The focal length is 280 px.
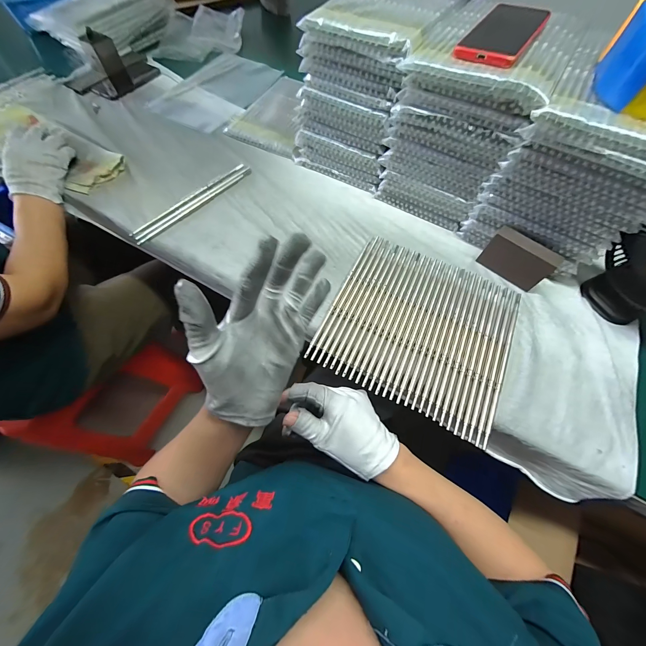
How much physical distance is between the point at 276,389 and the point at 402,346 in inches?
8.84

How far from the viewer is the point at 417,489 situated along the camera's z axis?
0.276 metres

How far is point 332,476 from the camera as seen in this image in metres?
0.282

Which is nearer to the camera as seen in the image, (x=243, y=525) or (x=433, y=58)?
(x=243, y=525)

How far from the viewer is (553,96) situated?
0.333m

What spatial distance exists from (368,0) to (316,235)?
356 millimetres

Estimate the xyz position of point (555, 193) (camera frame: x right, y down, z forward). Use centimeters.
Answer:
(32.1, -17.8, 38.7)

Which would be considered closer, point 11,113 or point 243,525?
point 243,525

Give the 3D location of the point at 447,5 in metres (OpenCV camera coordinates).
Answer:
(0.198, -0.506, 0.447)

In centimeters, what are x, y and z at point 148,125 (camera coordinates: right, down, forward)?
(-38.9, -44.0, 62.5)

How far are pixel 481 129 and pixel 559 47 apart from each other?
14.0 centimetres

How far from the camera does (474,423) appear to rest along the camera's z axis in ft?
1.196

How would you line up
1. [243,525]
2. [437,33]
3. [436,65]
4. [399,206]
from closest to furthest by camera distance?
[243,525], [436,65], [437,33], [399,206]

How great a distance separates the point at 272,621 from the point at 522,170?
0.533m

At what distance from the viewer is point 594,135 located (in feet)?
1.040

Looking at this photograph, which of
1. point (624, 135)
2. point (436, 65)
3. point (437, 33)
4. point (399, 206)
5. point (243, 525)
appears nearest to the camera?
point (243, 525)

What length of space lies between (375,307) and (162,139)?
0.587m

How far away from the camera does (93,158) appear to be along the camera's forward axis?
0.581m

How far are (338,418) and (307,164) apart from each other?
54.3 cm

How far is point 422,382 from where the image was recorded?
1.272ft

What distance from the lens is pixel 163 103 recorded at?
674 millimetres

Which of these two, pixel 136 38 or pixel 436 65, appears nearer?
pixel 436 65

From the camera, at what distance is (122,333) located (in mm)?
629
